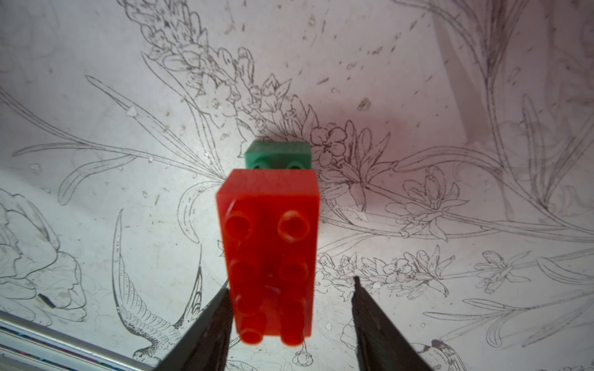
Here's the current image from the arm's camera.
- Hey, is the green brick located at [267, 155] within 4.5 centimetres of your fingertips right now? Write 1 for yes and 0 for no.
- 0
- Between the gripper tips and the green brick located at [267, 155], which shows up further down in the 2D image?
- the gripper tips
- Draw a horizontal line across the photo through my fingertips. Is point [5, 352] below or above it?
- below
